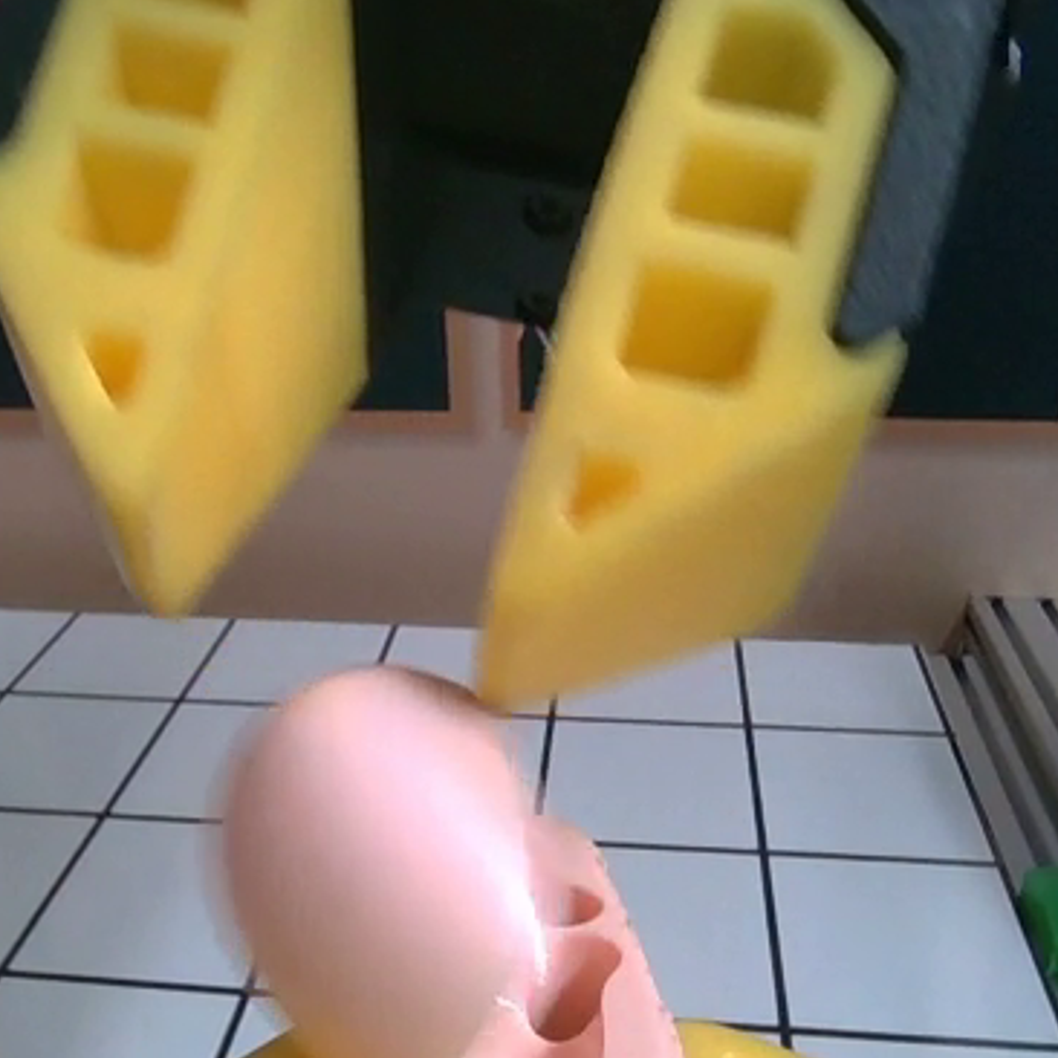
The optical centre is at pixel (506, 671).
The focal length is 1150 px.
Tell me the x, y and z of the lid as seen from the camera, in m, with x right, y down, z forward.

-0.008, 0.008, 0.072

